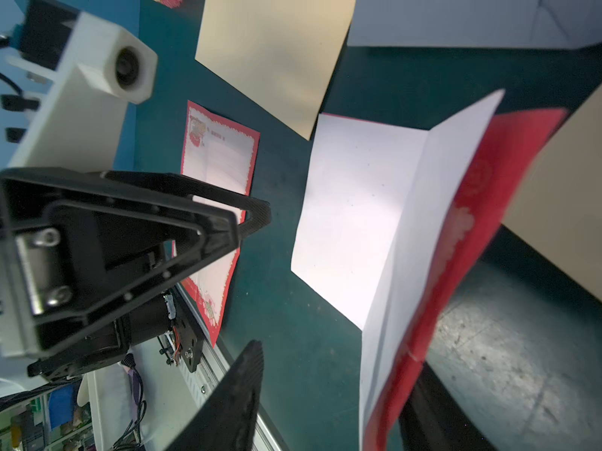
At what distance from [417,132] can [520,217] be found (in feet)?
0.213

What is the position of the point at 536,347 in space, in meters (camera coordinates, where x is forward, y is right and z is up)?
(0.112, 0.109, -0.052)

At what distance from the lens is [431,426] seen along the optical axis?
5.8 centimetres

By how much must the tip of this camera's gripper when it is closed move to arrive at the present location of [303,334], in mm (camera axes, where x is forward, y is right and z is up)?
(127, -4, -41)

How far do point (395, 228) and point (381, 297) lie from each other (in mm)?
40

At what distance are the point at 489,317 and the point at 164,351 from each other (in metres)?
0.514

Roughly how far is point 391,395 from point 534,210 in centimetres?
10.0

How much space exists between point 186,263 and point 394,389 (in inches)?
4.47

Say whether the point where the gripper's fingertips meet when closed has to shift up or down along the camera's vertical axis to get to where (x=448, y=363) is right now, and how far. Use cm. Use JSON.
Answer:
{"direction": "down", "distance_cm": 2.7}

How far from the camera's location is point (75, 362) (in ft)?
1.080

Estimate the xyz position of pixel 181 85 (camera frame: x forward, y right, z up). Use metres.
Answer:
(0.352, -0.162, 0.180)

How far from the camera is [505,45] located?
0.105m

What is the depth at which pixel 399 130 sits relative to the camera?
0.146m

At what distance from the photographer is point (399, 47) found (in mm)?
141

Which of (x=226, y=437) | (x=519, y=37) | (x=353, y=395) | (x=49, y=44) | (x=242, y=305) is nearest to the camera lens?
(x=226, y=437)

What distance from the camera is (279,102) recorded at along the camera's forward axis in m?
0.215

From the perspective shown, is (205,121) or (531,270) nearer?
(531,270)

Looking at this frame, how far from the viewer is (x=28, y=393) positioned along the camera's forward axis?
30.2cm

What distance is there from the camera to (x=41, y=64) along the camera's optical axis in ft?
0.414

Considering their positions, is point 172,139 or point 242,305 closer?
point 242,305

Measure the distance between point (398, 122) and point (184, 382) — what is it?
0.474 m

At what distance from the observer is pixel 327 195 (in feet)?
0.624

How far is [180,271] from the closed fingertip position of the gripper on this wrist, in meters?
0.085

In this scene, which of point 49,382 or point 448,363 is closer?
point 448,363

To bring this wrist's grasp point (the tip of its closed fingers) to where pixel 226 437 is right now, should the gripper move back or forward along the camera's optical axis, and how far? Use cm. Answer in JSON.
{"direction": "back", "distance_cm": 3.3}

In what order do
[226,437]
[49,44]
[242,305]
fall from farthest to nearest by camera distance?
[242,305] → [49,44] → [226,437]

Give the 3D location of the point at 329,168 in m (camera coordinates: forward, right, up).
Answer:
(0.186, 0.022, 0.040)
